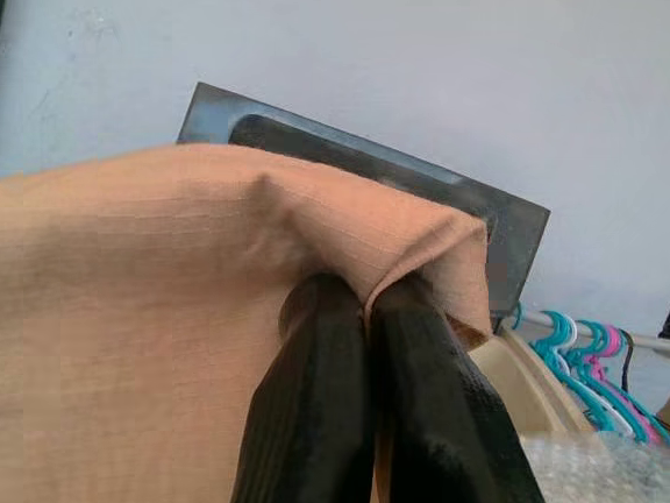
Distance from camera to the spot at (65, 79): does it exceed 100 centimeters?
No.
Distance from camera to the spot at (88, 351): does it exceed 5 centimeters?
Yes.
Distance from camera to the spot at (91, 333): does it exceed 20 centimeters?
No.
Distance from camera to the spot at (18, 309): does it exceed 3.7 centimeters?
Yes.
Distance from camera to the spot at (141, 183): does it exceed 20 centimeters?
No.
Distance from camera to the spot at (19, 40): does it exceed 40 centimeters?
Yes.
